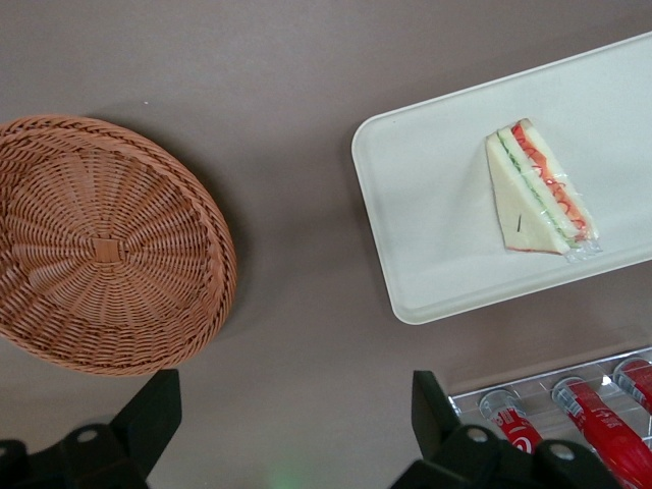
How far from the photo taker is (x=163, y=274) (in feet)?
1.501

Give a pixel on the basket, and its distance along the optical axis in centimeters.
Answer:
(103, 250), 44.3 centimeters

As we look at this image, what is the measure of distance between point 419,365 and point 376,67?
0.386 metres

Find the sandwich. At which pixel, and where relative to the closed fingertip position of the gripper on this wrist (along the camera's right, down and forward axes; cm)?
(538,192), offset (22.2, -11.0, 23.0)

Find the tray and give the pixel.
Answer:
[428, 224]

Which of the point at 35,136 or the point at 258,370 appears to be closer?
the point at 35,136

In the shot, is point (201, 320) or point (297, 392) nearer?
point (201, 320)

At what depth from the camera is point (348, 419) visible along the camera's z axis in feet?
1.915

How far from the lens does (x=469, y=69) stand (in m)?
0.404

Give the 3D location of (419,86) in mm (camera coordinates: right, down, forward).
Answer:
(94, -169, 407)

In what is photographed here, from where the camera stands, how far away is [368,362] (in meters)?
0.544

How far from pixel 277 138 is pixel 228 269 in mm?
148

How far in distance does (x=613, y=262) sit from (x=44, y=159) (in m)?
0.668

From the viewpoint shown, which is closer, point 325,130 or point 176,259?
point 325,130

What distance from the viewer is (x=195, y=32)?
0.377m

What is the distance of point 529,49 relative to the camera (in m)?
0.399

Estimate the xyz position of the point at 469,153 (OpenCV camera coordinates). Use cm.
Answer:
(15.6, -10.7, 43.7)

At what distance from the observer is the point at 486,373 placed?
0.564 m

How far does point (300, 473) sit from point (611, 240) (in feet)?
1.828

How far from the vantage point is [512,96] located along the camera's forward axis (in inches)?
16.36
